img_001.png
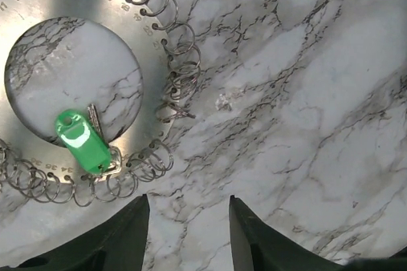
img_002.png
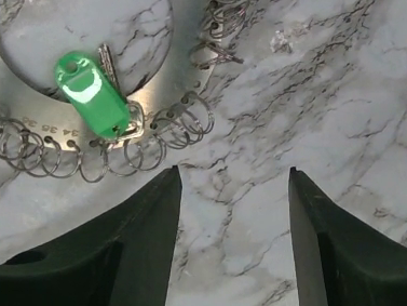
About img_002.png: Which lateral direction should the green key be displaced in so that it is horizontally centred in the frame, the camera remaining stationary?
right
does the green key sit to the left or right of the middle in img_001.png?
left
